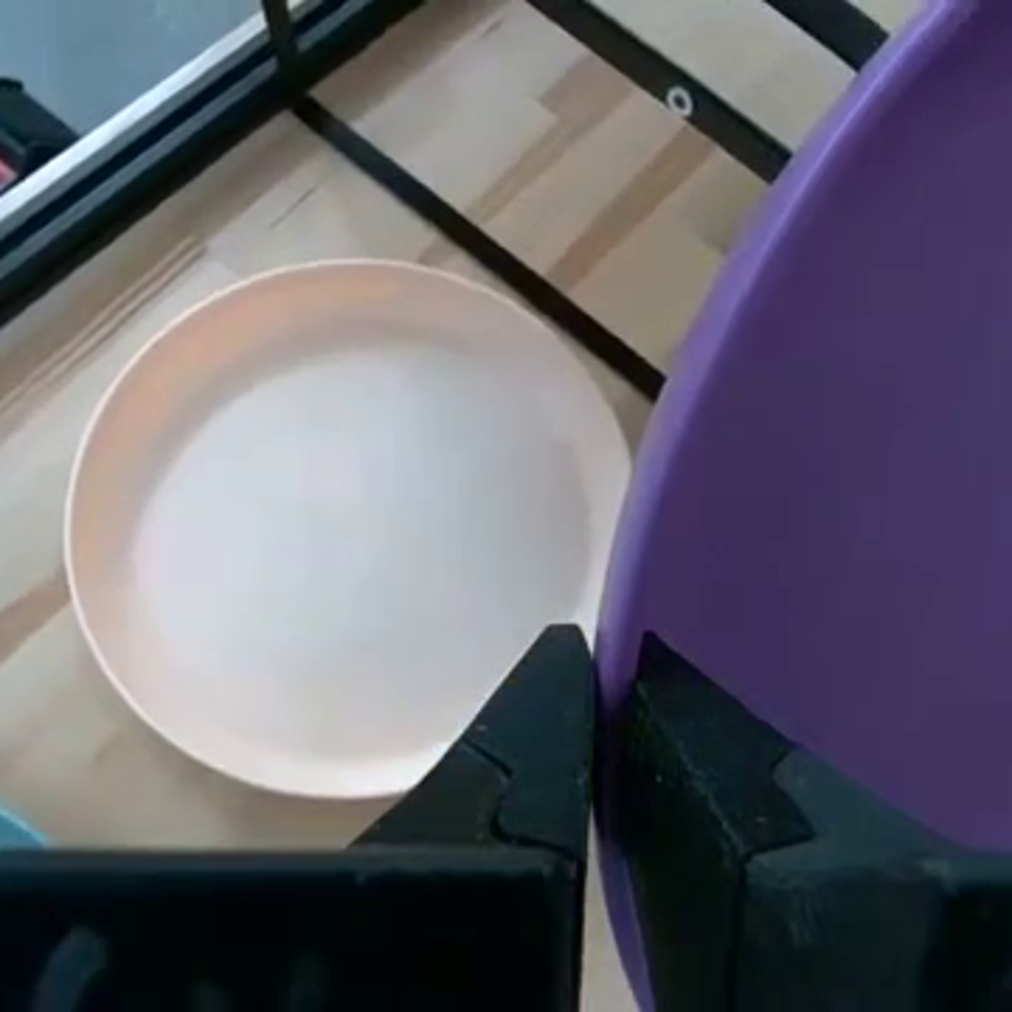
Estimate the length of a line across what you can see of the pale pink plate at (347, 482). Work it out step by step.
Actual size ≈ 18.9 cm
Edge pixels: (126, 701), (547, 328)
Size in pixels = √((547 - 126)² + (701 - 328)²) = 562 px
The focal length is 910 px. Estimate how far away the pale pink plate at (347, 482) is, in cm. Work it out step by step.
Depth = focal length × actual size / size in pixels = 910 × 18.9 / 562 = 30.6 cm
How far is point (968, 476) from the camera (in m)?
0.127
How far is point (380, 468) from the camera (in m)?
0.326
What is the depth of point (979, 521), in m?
0.130
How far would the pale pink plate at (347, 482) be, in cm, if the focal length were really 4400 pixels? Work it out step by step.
Depth = focal length × actual size / size in pixels = 4400 × 18.9 / 562 = 148.0 cm
